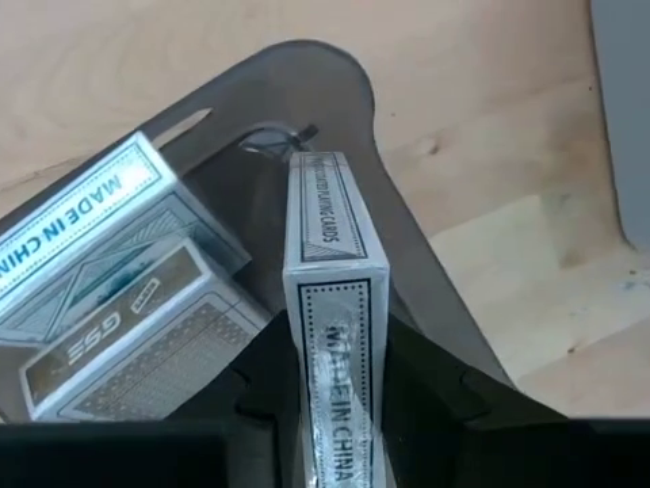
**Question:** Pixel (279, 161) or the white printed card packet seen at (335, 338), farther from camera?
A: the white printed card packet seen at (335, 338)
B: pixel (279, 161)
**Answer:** B

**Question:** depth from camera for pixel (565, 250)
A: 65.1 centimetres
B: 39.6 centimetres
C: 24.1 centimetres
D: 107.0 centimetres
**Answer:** C

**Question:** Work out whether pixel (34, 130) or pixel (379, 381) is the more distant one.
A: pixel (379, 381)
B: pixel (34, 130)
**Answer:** B

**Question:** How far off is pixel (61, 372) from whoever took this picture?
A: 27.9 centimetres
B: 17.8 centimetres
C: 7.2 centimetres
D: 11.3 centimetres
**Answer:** D

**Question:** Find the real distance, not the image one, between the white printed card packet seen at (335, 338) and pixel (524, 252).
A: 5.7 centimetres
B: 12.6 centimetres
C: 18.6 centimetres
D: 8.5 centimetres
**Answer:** C

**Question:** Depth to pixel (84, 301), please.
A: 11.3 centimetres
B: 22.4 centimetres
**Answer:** A

